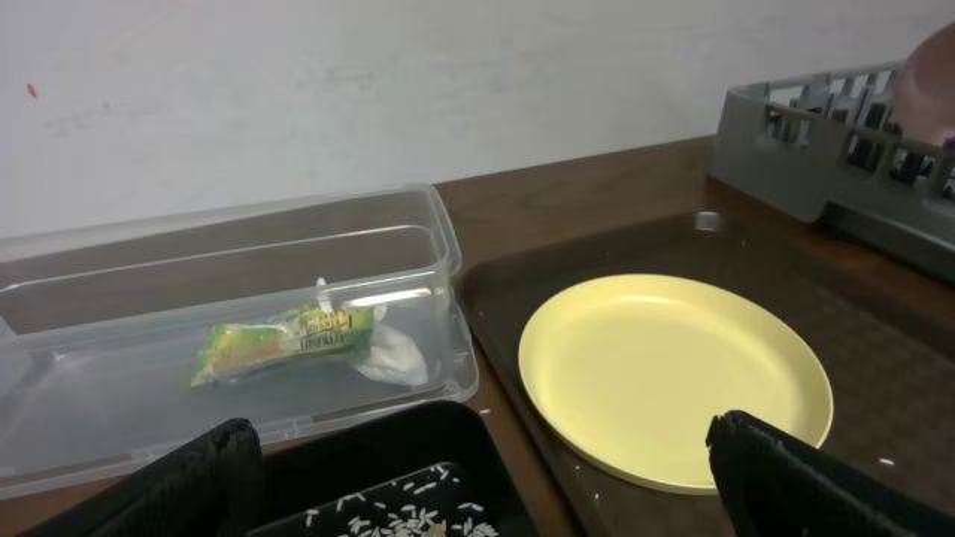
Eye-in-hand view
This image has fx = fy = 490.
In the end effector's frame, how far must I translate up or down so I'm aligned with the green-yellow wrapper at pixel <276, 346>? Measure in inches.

down: 4.7 in

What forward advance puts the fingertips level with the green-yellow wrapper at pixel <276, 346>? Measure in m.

0.201 m

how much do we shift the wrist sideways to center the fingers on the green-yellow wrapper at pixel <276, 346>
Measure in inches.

left: 5.5 in

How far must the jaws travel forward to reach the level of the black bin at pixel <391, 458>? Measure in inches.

4.7 in

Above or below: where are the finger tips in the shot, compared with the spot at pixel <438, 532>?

above

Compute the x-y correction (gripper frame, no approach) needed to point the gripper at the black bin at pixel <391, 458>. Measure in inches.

left: 1.9 in, down: 5.3 in

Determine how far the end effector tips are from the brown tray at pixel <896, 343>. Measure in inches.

14.8 in

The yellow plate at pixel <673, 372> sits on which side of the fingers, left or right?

right

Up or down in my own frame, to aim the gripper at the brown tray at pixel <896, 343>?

down

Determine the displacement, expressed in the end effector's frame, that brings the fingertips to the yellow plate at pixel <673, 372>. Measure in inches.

right: 5.1 in, down: 5.2 in, forward: 7.4 in

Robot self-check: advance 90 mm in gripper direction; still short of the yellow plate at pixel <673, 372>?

yes

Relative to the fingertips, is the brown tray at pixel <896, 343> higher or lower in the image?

higher

